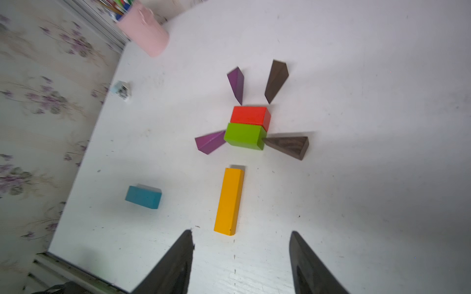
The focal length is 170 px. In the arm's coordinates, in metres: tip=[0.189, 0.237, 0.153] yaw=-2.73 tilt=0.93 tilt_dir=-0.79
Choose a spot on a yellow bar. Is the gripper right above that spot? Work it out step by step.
Yellow bar: at (229, 201)
Spot straight below the gripper: (287, 227)
Error right in the image ~ -0.080 m
Error up in the image ~ 0.033 m
Image right, in the arm's axes = (cos(yaw), sin(yaw)) = (cos(-2.73), sin(-2.73)) = (-0.916, -0.400)
Image up, in the arm's axes = (-sin(yaw), cos(yaw)) = (0.400, -0.916)
Move = error right * image right + error up * image up = -0.080 * (-0.916, -0.400) + 0.033 * (0.400, -0.916) = (0.086, 0.002) m
New position = tip + move = (0.189, 0.237) + (0.086, 0.002) = (0.275, 0.239) m
Distance to move = sqrt(0.086**2 + 0.002**2) = 0.086 m
Lined up (within 0.02 m)? 0.086 >= 0.02, so no
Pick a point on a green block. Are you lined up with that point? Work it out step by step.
Green block: at (244, 136)
Spot straight below the gripper: (287, 227)
Error right in the image ~ -0.048 m
Error up in the image ~ 0.121 m
Image right, in the arm's axes = (cos(yaw), sin(yaw)) = (cos(-2.73), sin(-2.73)) = (-0.916, -0.400)
Image up, in the arm's axes = (-sin(yaw), cos(yaw)) = (0.400, -0.916)
Move = error right * image right + error up * image up = -0.048 * (-0.916, -0.400) + 0.121 * (0.400, -0.916) = (0.092, -0.092) m
New position = tip + move = (0.189, 0.237) + (0.092, -0.092) = (0.281, 0.145) m
Distance to move = sqrt(0.092**2 + (-0.092)**2) = 0.130 m
Lined up (within 0.02 m)? 0.130 >= 0.02, so no
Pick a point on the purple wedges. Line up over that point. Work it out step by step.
Purple wedges: at (237, 82)
Spot straight below the gripper: (287, 227)
Error right in the image ~ -0.063 m
Error up in the image ~ 0.228 m
Image right, in the arm's axes = (cos(yaw), sin(yaw)) = (cos(-2.73), sin(-2.73)) = (-0.916, -0.400)
Image up, in the arm's axes = (-sin(yaw), cos(yaw)) = (0.400, -0.916)
Move = error right * image right + error up * image up = -0.063 * (-0.916, -0.400) + 0.228 * (0.400, -0.916) = (0.149, -0.184) m
New position = tip + move = (0.189, 0.237) + (0.149, -0.184) = (0.338, 0.053) m
Distance to move = sqrt(0.149**2 + (-0.184)**2) = 0.237 m
Lined up to begin with (within 0.02 m)? 0.237 >= 0.02, so no
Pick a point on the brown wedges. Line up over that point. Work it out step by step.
Brown wedges: at (276, 79)
Spot straight below the gripper: (287, 227)
Error right in the image ~ 0.007 m (as if seen from straight overhead; perspective puts the point's pixel left of the landing spot)
Error up in the image ~ 0.212 m
Image right, in the arm's axes = (cos(yaw), sin(yaw)) = (cos(-2.73), sin(-2.73)) = (-0.916, -0.400)
Image up, in the arm's axes = (-sin(yaw), cos(yaw)) = (0.400, -0.916)
Move = error right * image right + error up * image up = 0.007 * (-0.916, -0.400) + 0.212 * (0.400, -0.916) = (0.078, -0.197) m
New position = tip + move = (0.189, 0.237) + (0.078, -0.197) = (0.267, 0.040) m
Distance to move = sqrt(0.078**2 + (-0.197)**2) = 0.212 m
Lined up to begin with (within 0.02 m)? 0.212 >= 0.02, so no
